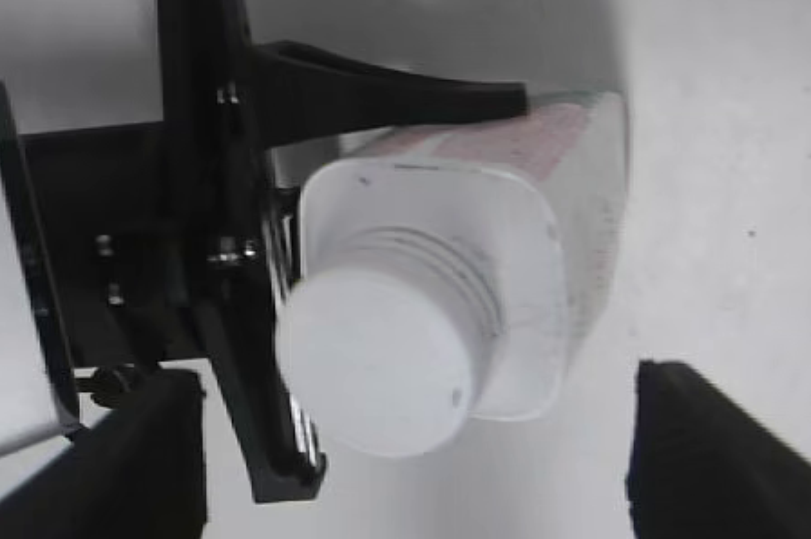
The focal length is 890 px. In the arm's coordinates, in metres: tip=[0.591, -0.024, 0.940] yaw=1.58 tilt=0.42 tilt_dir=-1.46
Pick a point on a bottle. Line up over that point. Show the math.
Bottle: at (449, 297)
Where the gripper would land: (521, 278)
Offset right in the picture ~ -0.007 m
Offset up in the picture ~ 0.002 m
Picture right, in the arm's axes = (cos(yaw), sin(yaw)) = (cos(1.58), sin(1.58)) = (-0.009, 1.000)
Picture up, in the arm's axes = (-sin(yaw), cos(yaw)) = (-1.000, -0.009)
Move = offset right * picture right + offset up * picture up = -0.007 * (-0.009, 1.000) + 0.002 * (-1.000, -0.009) = (-0.002, -0.007) m
Target = tip + move = (0.591, -0.024) + (-0.002, -0.007) = (0.589, -0.031) m
Length of the move = sqrt((-0.002)**2 + (-0.007)**2) = 0.007 m
Lined up before moving (within 0.02 m)? 0.007 < 0.02, so yes
